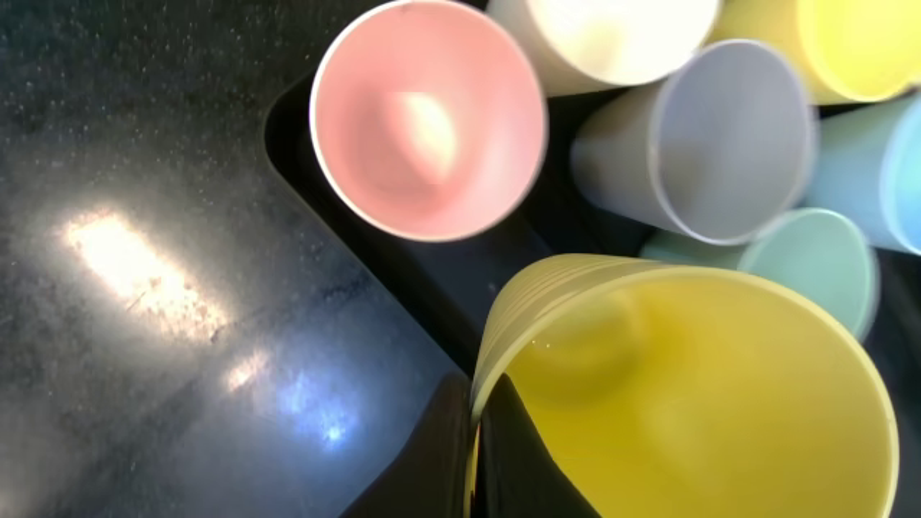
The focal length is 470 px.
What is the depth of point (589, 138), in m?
0.221
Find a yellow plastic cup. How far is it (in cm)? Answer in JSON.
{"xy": [701, 390], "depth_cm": 12.3}
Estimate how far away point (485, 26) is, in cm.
14.7
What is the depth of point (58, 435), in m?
0.207
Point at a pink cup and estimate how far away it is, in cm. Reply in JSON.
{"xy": [429, 110], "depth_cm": 21.4}
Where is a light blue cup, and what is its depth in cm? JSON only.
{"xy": [868, 167], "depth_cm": 20.7}
